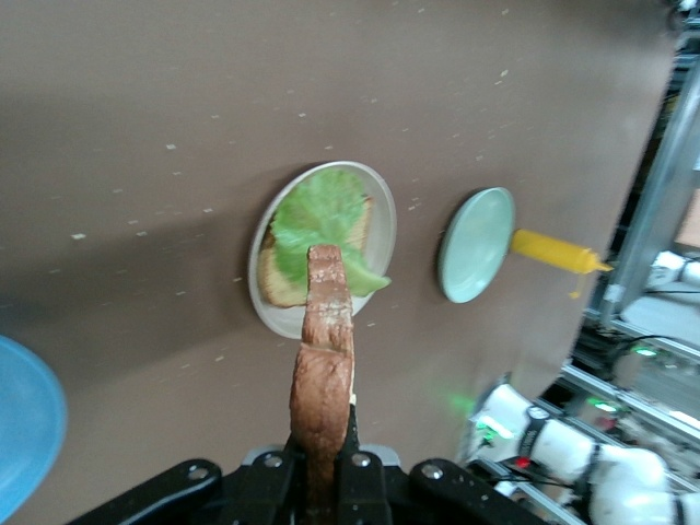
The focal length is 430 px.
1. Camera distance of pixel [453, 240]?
64.6 centimetres
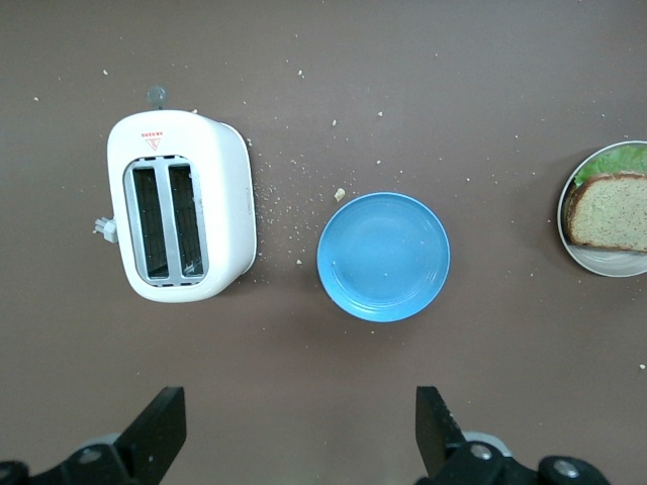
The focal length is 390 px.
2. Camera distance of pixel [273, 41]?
55.9 centimetres
